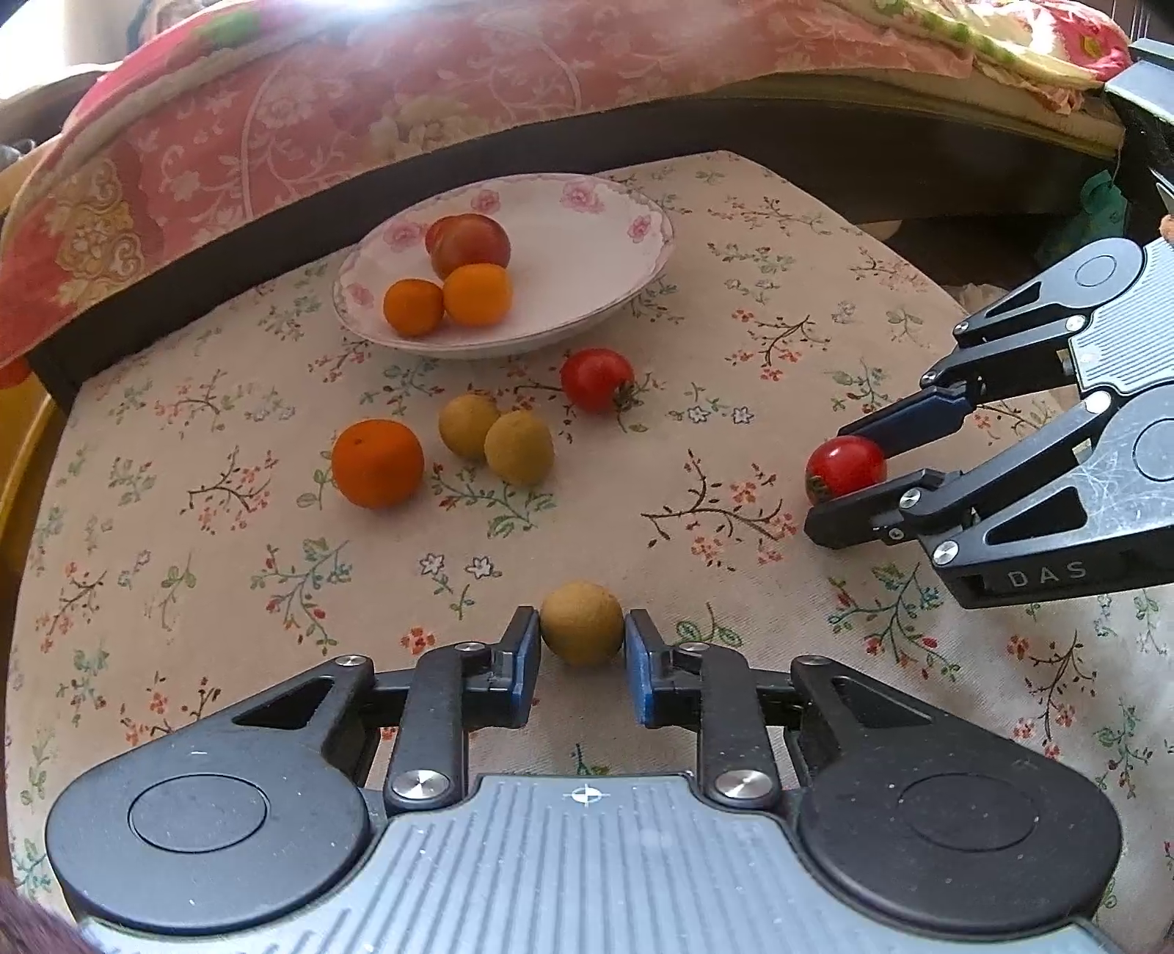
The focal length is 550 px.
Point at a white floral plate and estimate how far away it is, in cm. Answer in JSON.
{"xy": [587, 293], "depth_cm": 27.2}
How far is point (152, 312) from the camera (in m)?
0.298
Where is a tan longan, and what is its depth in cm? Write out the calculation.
Position in the image: (582, 624)
Edge pixels: (579, 580), (584, 667)
Size in the image = sqrt((584 - 579)^2 + (667 - 580)^2) = 87 px
Real size: about 2.5 cm
Distance from the camera = focal length * real size / size in the image = 550 * 2.5 / 87 = 15.8 cm
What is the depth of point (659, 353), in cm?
25.2
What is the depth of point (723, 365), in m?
0.245
